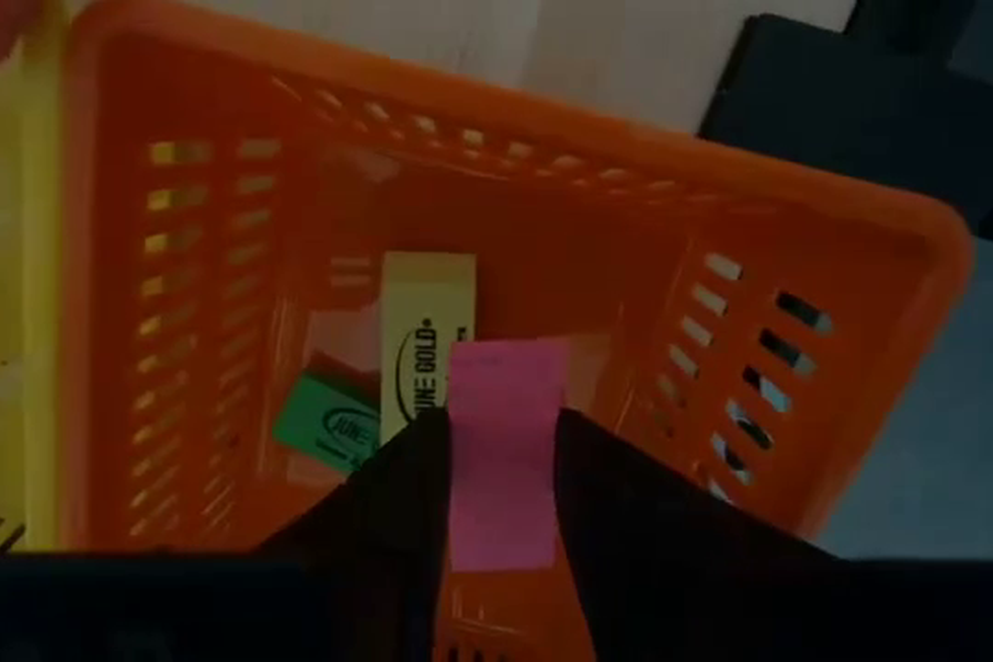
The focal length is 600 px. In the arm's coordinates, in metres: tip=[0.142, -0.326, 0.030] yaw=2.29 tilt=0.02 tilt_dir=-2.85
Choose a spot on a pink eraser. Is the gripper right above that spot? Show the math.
Pink eraser: pixel (502, 451)
Spot straight below the gripper: (507, 440)
Error right in the image ≈ -0.001 m
Error up in the image ≈ -0.001 m
Image right, in the arm's axes = (cos(yaw), sin(yaw)) = (cos(2.29), sin(2.29)) = (-0.659, 0.752)
Image up, in the arm's axes = (-sin(yaw), cos(yaw)) = (-0.752, -0.659)
Move = error right · image right + error up · image up = -0.001 · (-0.659, 0.752) + (-0.001) · (-0.752, -0.659) = (0.001, 0.000) m
Target = tip + move = (0.142, -0.326) + (0.001, 0.000) = (0.143, -0.326) m
Length of the move = √(0.001² + 0.000²) = 0.001 m
Lined up (within 0.02 m)? 0.001 < 0.02, so yes
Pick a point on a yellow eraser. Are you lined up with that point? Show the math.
Yellow eraser: pixel (425, 341)
Spot straight below the gripper: (507, 440)
Error right in the image ≈ -0.015 m
Error up in the image ≈ 0.010 m
Image right, in the arm's axes = (cos(yaw), sin(yaw)) = (cos(2.29), sin(2.29)) = (-0.659, 0.752)
Image up, in the arm's axes = (-sin(yaw), cos(yaw)) = (-0.752, -0.659)
Move = error right · image right + error up · image up = -0.015 · (-0.659, 0.752) + 0.010 · (-0.752, -0.659) = (0.002, -0.018) m
Target = tip + move = (0.142, -0.326) + (0.002, -0.018) = (0.144, -0.344) m
Length of the move = √(0.002² + (-0.018)²) = 0.018 m
Lined up (within 0.02 m)? 0.018 < 0.02, so yes
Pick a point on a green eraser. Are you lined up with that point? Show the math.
Green eraser: pixel (330, 422)
Spot straight below the gripper: (507, 440)
Error right in the image ≈ -0.040 m
Error up in the image ≈ -0.012 m (measured parallel to the ground, though from here the point appears above the landing spot)
Image right, in the arm's axes = (cos(yaw), sin(yaw)) = (cos(2.29), sin(2.29)) = (-0.659, 0.752)
Image up, in the arm's axes = (-sin(yaw), cos(yaw)) = (-0.752, -0.659)
Move = error right · image right + error up · image up = -0.040 · (-0.659, 0.752) + (-0.012) · (-0.752, -0.659) = (0.035, -0.022) m
Target = tip + move = (0.142, -0.326) + (0.035, -0.022) = (0.177, -0.348) m
Length of the move = √(0.035² + (-0.022)²) = 0.041 m
Lined up (within 0.02 m)? 0.041 ≥ 0.02, so no
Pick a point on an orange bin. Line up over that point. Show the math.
Orange bin: pixel (817, 313)
Spot straight below the gripper: (507, 440)
Error right in the image ≈ 0.049 m
Error up in the image ≈ 0.026 m
Image right, in the arm's axes = (cos(yaw), sin(yaw)) = (cos(2.29), sin(2.29)) = (-0.659, 0.752)
Image up, in the arm's axes = (-sin(yaw), cos(yaw)) = (-0.752, -0.659)
Move = error right · image right + error up · image up = 0.049 · (-0.659, 0.752) + 0.026 · (-0.752, -0.659) = (-0.052, 0.020) m
Target = tip + move = (0.142, -0.326) + (-0.052, 0.020) = (0.090, -0.306) m
Length of the move = √((-0.052)² + 0.020²) = 0.056 m
Lined up before the move (within 0.02 m)? 0.056 ≥ 0.02, so no
